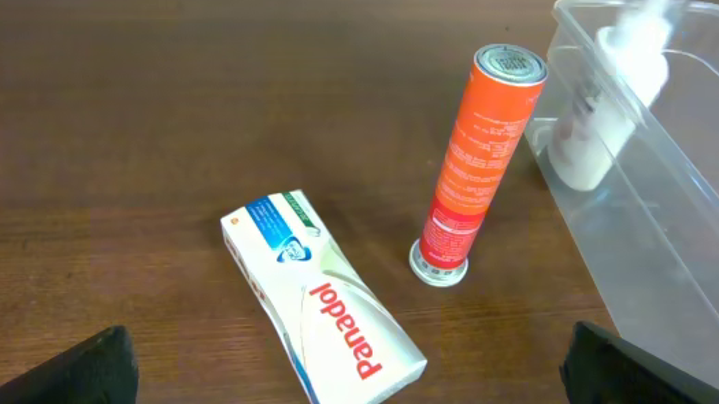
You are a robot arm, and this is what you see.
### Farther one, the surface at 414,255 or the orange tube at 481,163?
surface at 414,255

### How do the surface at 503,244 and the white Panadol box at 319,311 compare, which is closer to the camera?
white Panadol box at 319,311

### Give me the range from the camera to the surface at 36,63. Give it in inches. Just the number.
14.5

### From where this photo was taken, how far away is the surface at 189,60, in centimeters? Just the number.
38.9

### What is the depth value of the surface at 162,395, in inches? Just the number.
8.2

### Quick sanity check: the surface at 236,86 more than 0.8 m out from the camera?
no

